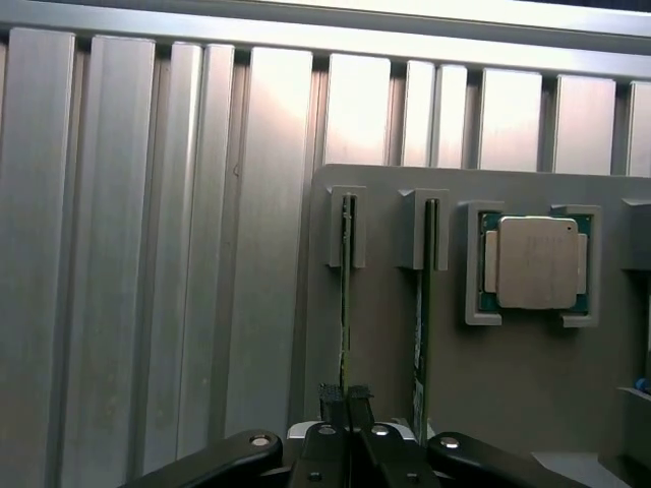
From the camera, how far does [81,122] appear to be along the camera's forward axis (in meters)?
0.199

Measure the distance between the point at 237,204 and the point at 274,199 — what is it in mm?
19

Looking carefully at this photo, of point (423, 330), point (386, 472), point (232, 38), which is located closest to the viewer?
point (386, 472)

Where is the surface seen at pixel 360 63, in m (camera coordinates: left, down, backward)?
(-0.018, -0.095, -0.204)

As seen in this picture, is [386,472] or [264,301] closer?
[386,472]

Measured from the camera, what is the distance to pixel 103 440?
0.649ft

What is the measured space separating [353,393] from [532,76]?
18.6cm

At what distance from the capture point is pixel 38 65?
0.197 metres

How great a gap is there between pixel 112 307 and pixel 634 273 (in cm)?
26.4

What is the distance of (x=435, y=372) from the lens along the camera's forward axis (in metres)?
0.196

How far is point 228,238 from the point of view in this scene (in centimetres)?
20.1

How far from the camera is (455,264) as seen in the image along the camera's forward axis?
19.6 cm

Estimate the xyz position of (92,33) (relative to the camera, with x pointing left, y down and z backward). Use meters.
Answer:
(0.117, -0.108, -0.199)

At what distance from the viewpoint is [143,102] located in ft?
0.654

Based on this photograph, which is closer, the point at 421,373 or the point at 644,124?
the point at 421,373

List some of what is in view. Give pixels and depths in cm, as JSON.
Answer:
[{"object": "grey holder", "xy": [387, 334], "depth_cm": 19.5}, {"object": "square silvery processor chip", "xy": [533, 261], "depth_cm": 18.5}, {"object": "ribbed aluminium table", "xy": [122, 254], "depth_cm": 19.8}]

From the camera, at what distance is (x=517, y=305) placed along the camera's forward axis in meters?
0.185

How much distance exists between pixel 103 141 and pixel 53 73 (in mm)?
42
